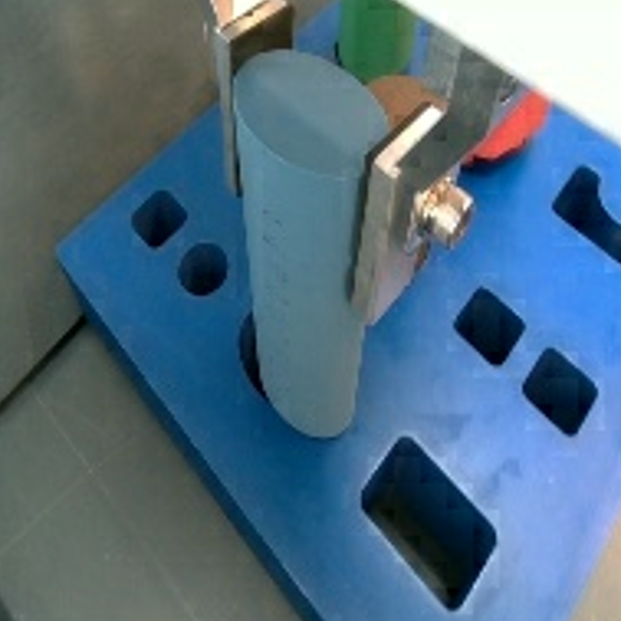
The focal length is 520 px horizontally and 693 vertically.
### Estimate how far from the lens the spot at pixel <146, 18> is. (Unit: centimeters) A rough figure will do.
About 28 centimeters.

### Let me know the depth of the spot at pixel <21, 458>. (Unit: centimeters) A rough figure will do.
Close to 24 centimeters.

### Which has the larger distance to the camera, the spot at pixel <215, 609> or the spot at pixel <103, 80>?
It's the spot at pixel <103, 80>.

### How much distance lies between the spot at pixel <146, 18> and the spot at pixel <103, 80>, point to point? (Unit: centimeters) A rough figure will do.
They're about 4 centimeters apart.

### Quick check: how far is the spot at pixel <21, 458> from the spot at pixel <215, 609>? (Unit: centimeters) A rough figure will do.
Close to 11 centimeters.

